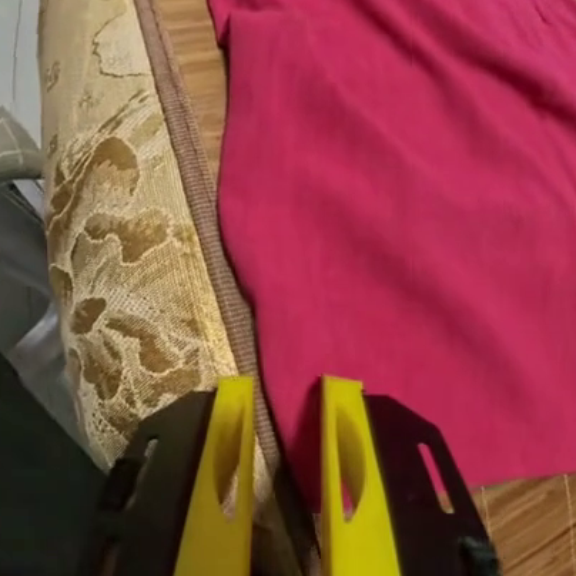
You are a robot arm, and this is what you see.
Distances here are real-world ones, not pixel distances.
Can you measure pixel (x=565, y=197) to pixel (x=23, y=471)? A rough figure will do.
45 cm
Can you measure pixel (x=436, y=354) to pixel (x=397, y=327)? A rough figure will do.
3 cm
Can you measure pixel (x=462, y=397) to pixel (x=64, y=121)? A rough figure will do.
36 cm
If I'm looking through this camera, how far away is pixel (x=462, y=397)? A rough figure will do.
25 cm
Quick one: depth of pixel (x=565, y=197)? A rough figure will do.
31 cm
